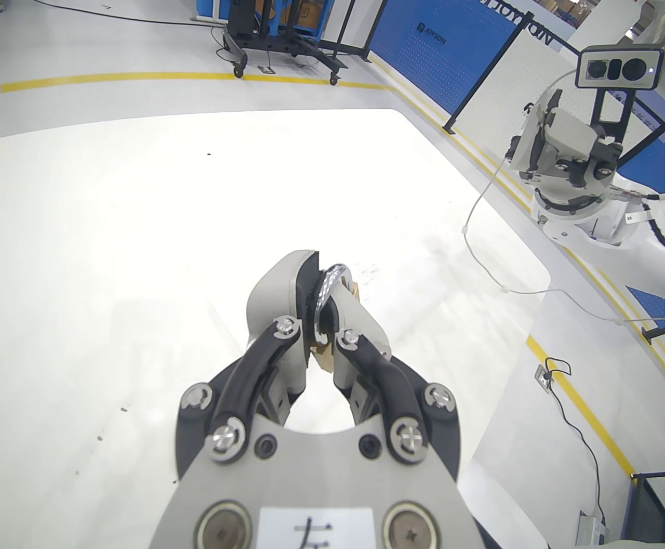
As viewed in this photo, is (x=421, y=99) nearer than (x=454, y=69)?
No

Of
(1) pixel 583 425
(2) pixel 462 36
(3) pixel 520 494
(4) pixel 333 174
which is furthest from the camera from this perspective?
(2) pixel 462 36

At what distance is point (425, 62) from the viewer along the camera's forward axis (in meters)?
2.66

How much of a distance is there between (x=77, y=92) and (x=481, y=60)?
3.33m

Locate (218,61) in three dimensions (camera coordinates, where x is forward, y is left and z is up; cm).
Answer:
(185.1, 81.7, 167.3)

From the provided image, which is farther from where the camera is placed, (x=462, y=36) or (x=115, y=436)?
(x=462, y=36)

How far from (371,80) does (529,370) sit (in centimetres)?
320.1

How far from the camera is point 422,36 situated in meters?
2.55

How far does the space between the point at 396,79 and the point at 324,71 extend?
3.595ft

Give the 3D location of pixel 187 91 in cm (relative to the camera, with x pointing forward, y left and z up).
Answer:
(153.9, 88.1, 119.1)

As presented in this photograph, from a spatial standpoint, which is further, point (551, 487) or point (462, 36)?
point (462, 36)

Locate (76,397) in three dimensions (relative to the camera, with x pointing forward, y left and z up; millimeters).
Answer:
(172, 185, -92)

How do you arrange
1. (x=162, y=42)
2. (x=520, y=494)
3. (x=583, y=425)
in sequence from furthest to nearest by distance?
(x=162, y=42) → (x=583, y=425) → (x=520, y=494)

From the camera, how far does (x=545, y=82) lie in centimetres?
201.0

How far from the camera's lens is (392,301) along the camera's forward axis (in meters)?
0.33

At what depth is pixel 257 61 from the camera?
2047 millimetres

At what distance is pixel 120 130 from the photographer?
29.8 centimetres

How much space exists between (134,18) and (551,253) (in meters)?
4.17

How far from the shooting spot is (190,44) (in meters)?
1.84

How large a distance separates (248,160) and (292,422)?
0.34m

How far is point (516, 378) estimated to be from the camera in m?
1.37

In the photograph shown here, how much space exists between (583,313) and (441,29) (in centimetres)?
310.4

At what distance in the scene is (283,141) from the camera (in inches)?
16.17
